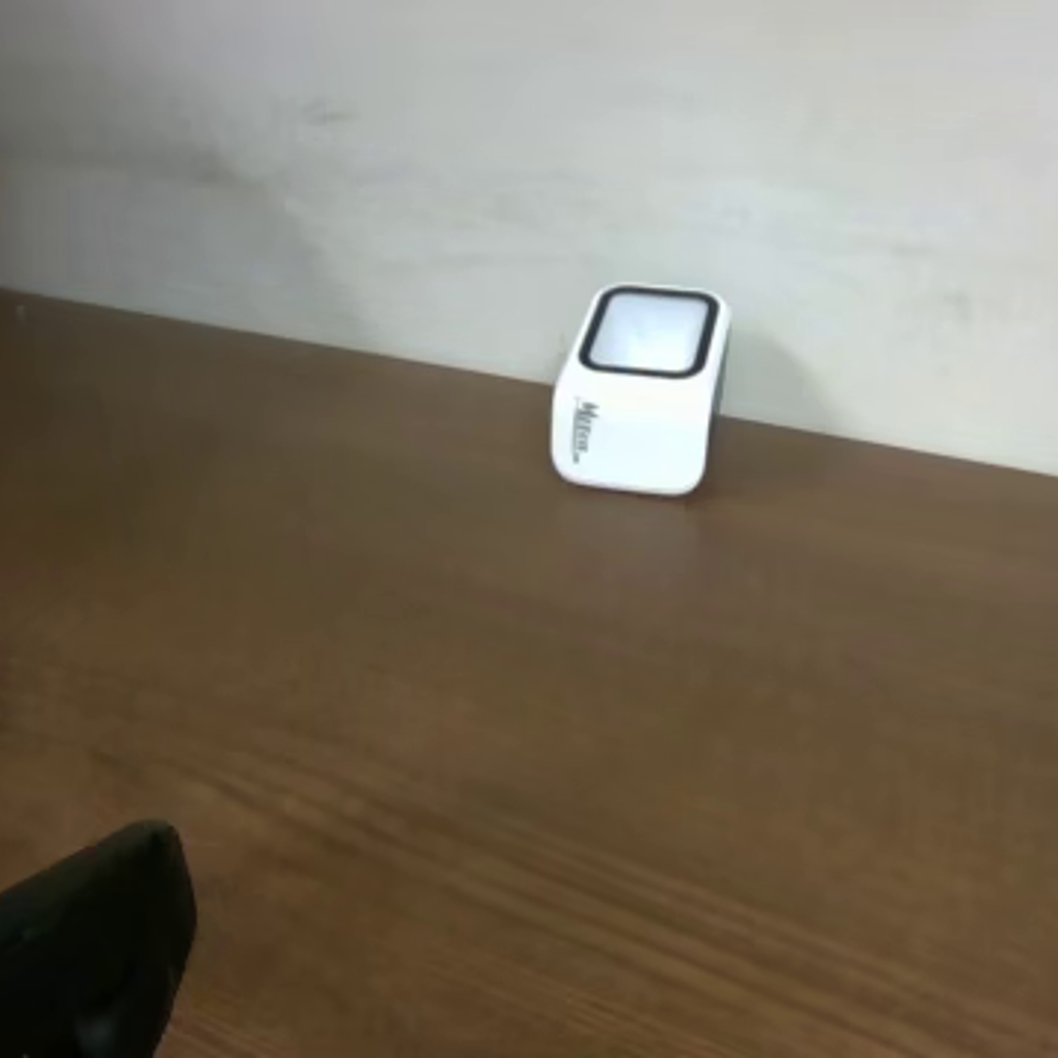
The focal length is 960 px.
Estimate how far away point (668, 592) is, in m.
0.465
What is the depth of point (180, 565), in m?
0.471
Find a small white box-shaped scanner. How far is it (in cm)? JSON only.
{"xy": [639, 383], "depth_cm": 53.5}
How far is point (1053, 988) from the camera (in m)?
0.280
